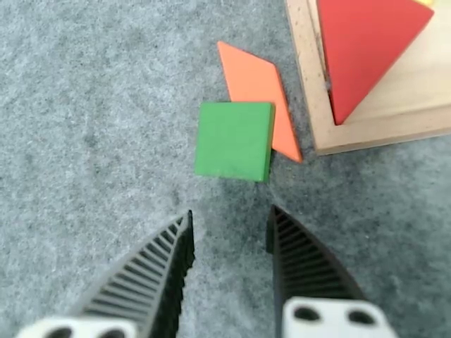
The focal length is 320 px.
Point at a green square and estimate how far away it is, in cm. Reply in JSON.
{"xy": [235, 129], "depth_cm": 14.4}
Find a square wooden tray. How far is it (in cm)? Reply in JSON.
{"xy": [407, 107], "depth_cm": 13.6}
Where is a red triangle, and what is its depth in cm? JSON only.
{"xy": [367, 33], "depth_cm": 13.9}
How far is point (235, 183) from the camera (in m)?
0.149
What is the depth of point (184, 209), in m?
0.152
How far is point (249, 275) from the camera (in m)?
0.139
